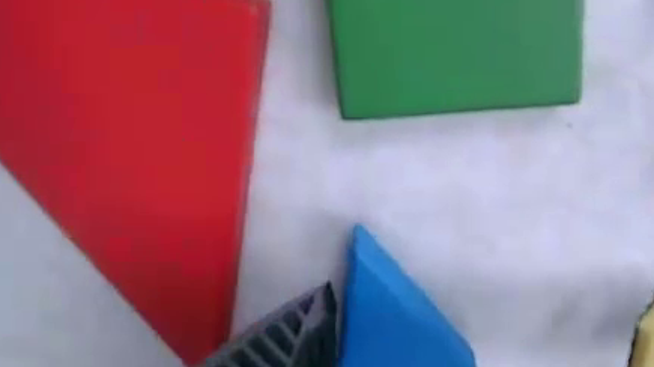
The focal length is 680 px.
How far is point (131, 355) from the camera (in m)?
0.131
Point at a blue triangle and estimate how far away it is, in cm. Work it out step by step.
Position in the image: (390, 346)
Edges: (340, 343), (474, 357)
Size in the image = √((474 − 340)² + (357 − 343)²) = 135 px
Actual size ≈ 2.3 cm
Distance = focal length × actual size ÷ size in the image = 680 × 2.3 ÷ 135 = 11.6 cm
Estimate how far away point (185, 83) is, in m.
0.101
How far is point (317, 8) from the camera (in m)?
0.105
